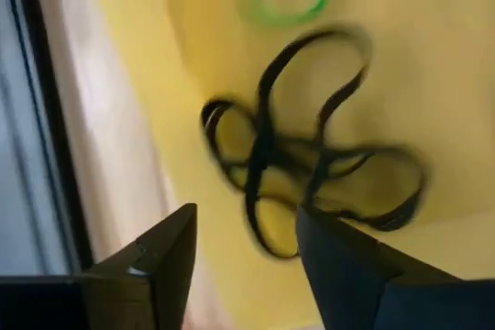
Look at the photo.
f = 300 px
Input: gripper pushed 6 cm where it points... still short of the shallow translucent yellow plastic bin near (434, 102)? Return a boolean.
Output: true
Input: With depth held fixed, what translation aligns the gripper with the shallow translucent yellow plastic bin near (434, 102)?
Output: 11.5 cm to the right, 3.2 cm up
